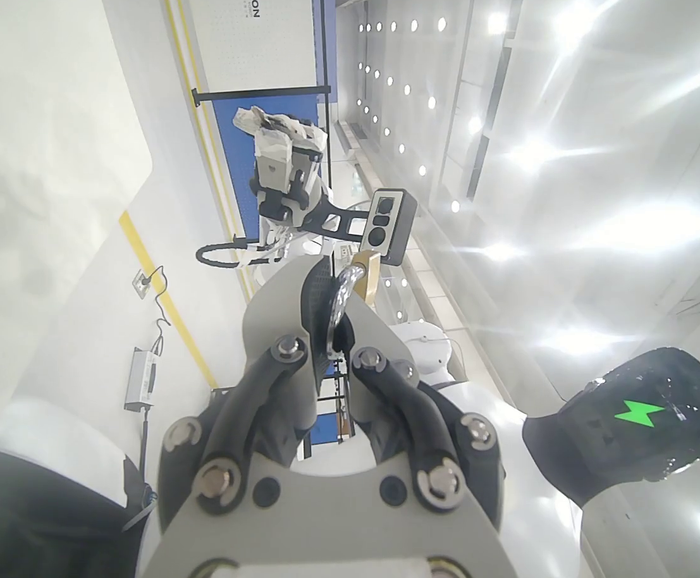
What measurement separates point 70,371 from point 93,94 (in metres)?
1.07

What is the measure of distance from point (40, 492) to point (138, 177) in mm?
674

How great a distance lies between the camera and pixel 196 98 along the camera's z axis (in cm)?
251.7

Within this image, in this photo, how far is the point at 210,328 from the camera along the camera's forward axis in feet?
8.32

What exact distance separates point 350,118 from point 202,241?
8156mm

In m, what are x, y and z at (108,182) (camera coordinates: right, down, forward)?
(-0.353, -0.155, 0.414)

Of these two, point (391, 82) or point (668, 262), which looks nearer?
point (668, 262)

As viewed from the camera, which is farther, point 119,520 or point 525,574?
point 119,520

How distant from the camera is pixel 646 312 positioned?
304.1 centimetres

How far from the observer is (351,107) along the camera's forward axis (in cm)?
879.5

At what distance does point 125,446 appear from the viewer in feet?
4.21

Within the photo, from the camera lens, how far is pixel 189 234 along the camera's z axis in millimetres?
2250

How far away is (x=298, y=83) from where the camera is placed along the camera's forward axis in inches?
101.02

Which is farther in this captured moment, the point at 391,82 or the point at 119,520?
the point at 391,82

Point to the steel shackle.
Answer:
(343, 289)

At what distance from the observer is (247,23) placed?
2224 millimetres

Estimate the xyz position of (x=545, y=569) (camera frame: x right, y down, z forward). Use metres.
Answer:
(0.232, 0.333, 0.340)

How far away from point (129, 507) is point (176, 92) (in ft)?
8.83
